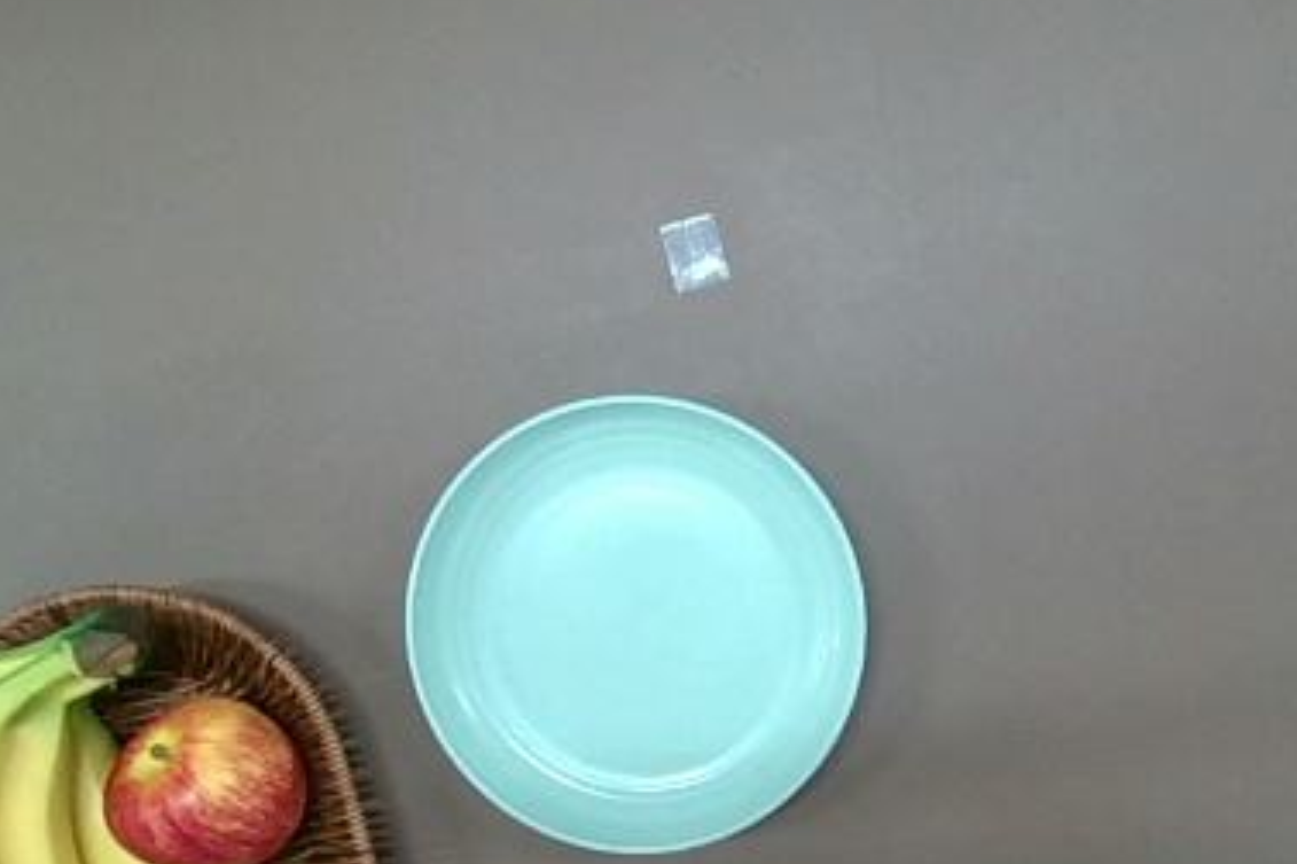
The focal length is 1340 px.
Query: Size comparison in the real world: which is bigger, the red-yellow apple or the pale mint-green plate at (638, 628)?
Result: The pale mint-green plate.
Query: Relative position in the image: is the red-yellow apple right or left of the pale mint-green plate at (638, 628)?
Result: Left.
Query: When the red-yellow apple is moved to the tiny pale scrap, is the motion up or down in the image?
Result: Up.
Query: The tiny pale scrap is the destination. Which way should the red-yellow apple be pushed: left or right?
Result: Right.
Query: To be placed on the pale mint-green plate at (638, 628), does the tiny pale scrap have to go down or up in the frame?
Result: Down.
